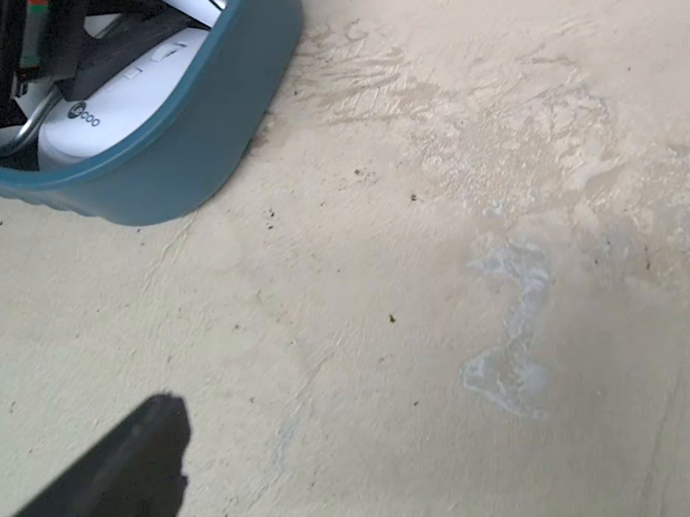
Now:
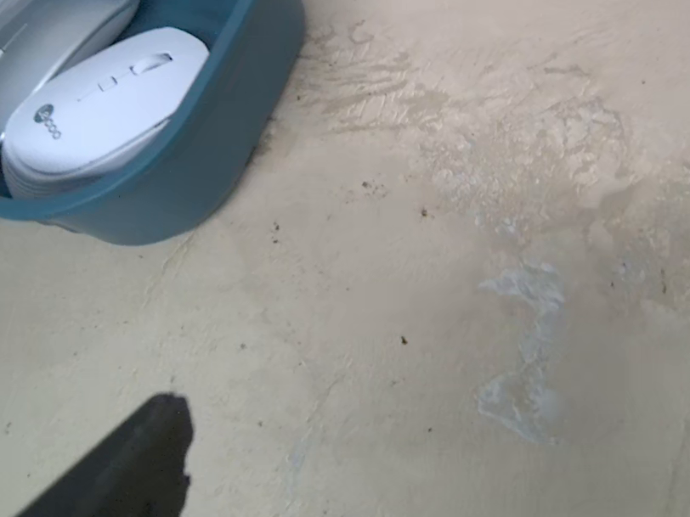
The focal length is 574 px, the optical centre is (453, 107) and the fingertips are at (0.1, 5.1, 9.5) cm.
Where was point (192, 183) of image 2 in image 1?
[191, 167]
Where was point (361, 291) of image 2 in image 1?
[351, 273]
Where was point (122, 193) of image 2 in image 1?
[123, 165]
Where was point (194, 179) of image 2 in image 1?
[193, 163]
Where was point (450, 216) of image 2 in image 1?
[439, 199]
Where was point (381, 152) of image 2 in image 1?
[374, 141]
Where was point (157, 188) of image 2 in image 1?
[159, 168]
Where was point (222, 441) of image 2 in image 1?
[214, 417]
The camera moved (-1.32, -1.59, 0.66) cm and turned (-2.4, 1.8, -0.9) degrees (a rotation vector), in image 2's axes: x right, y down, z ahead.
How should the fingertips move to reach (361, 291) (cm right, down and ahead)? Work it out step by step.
In image 1: (351, 273)
Lens distortion: small
With the camera's turn undone = (351, 273) rotated by (2.4, -1.8, 0.9) degrees = (331, 246)
Shift in y = 246 − 291 = -45 px
Pixels from centre = 246 − 107 = 139 px
Depth = (focal length × move down − pixels from centre × move ahead) ÷ shift = (574 × (-1.59) − 139 × 0.66) ÷ (-45) = (-912.66 − 91.74) ÷ (-45) = -1004.4 ÷ (-45) = 22.3 cm
Right of the camera ≈ -3.5 cm
Down from the camera ≈ 6.7 cm
From the fingertips = (right, down, depth) − fingertips = (-3.5, 6.7, 22.3) − (0.1, 5.1, 9.5) = (-3.6, 1.6, 12.8) cm
Between the fingers? no
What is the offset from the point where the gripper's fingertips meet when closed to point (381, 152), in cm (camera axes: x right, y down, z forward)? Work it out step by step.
In image 1: (374, 141)
Lens distortion: small
With the camera's turn undone = (374, 141) rotated by (2.4, -1.8, 0.9) degrees = (355, 116)
Shift in y = 116 − 152 = -36 px
Pixels from centre = 116 − 107 = 9 px
Depth = (focal length × move down − pixels from centre × move ahead) ÷ shift = (574 × (-1.59) − 9 × 0.66) ÷ (-36) = (-912.66 − 5.94) ÷ (-36) = -918.6 ÷ (-36) = 25.5 cm
Right of the camera = (x − centre x) × depth ÷ focal length = (381 − 453) × 25.5 ÷ 574 = -3.2 cm
Down from the camera = (y − centre y) × depth ÷ focal length = (152 − 107) × 25.5 ÷ 574 = 2.0 cm
From the fingertips = (right, down, depth) − fingertips = (-3.2, 2.0, 25.5) − (0.1, 5.1, 9.5) = (-3.3, -3.1, 16.0) cm
Between the fingers? no
